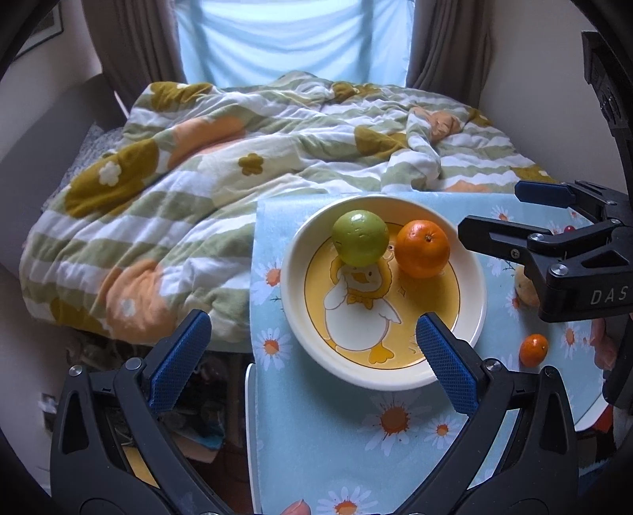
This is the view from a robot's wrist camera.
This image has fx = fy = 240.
To be horizontally centred in the photo, the large orange at pixel <423, 247> would need to move left.
Toward the green apple, the cream plate at pixel <355, 319> must move in the image in this vertical direction: up.
